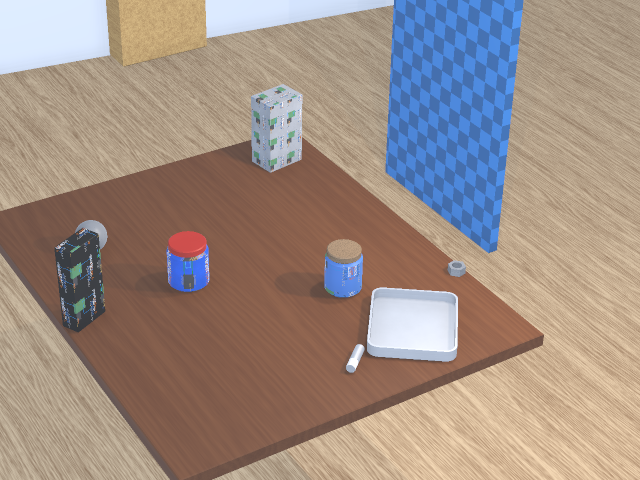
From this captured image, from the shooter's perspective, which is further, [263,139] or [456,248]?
[456,248]

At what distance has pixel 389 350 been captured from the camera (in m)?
2.543

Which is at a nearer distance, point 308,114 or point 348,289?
point 348,289

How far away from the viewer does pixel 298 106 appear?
3.074 metres

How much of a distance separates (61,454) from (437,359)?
3.837 ft

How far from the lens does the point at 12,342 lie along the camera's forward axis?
3656mm

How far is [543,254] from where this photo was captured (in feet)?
13.292

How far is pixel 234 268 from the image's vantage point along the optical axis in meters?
2.787

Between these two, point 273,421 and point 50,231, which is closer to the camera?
point 273,421

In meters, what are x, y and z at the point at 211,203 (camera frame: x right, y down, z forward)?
(-0.239, -0.080, 2.994)

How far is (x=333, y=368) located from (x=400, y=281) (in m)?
0.314

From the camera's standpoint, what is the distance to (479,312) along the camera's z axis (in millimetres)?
2676

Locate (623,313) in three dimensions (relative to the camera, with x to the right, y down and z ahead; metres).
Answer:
(0.851, 0.206, 3.812)

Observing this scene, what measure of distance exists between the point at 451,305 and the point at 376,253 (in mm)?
232

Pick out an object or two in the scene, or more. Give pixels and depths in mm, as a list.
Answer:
- tray (413, 324): 2634 mm

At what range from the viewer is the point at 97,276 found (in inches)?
102.20

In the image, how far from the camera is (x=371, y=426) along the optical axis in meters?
3.399

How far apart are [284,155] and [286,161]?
1.9 cm
